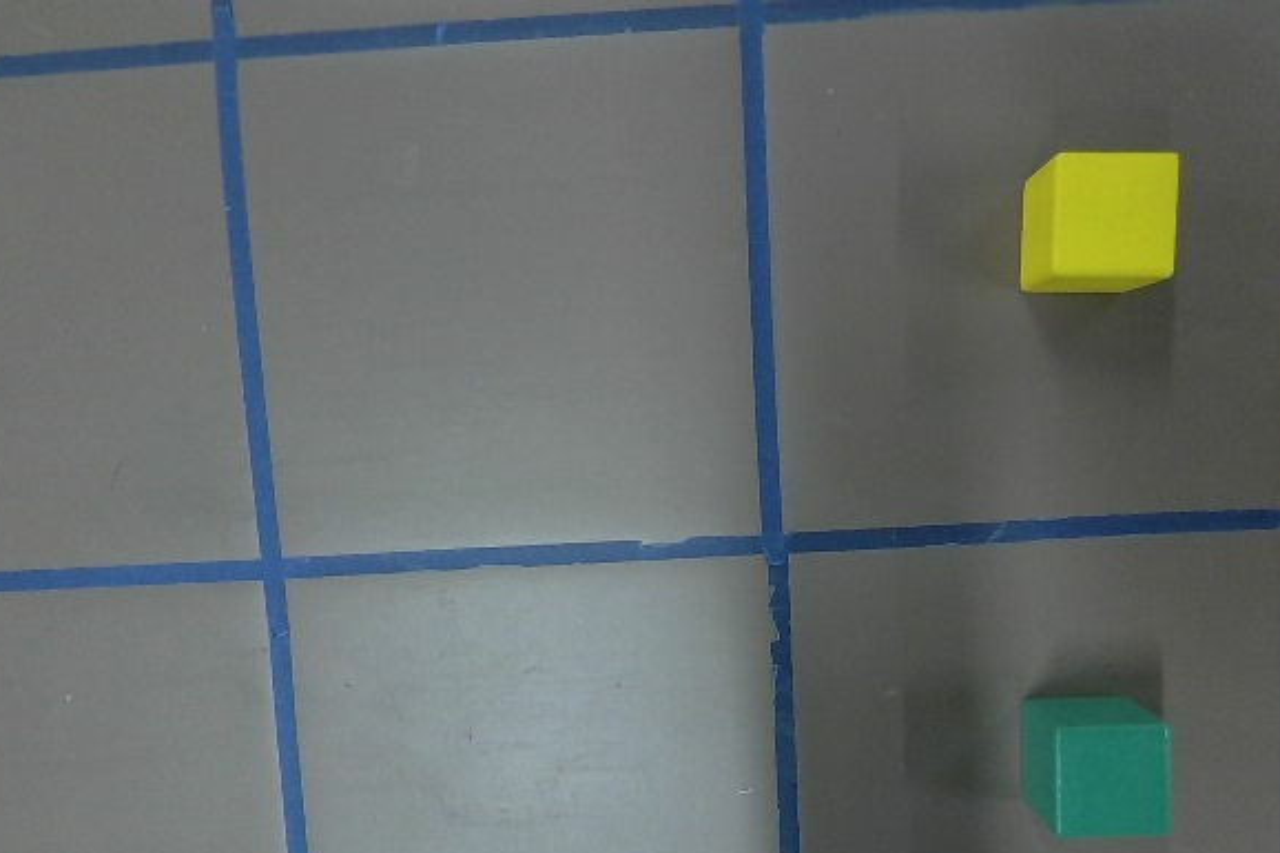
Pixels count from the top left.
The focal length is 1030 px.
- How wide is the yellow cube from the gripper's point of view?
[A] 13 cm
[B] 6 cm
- B
